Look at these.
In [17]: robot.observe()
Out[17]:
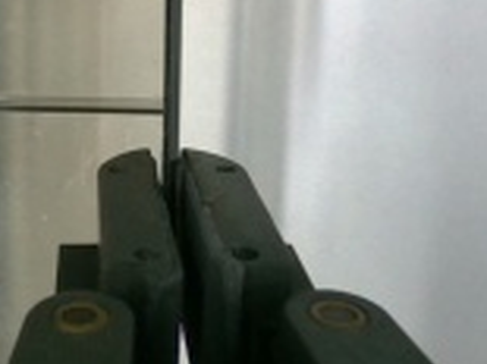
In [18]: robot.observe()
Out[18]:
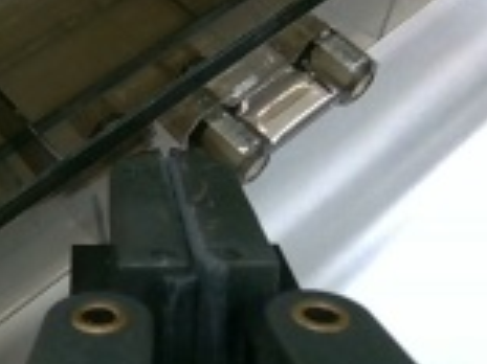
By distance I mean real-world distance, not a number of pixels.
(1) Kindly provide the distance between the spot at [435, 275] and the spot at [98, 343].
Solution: 11.8 centimeters
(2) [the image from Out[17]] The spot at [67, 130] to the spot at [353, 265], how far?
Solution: 7.1 centimeters
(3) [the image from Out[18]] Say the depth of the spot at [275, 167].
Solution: 17.8 centimeters
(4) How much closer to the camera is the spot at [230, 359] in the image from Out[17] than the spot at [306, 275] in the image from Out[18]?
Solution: 8.6 centimeters
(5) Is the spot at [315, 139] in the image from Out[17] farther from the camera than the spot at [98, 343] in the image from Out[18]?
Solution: yes
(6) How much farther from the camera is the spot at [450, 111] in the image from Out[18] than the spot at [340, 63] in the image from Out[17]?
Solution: 4.1 centimeters
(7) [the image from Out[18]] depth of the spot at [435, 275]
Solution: 16.7 centimeters
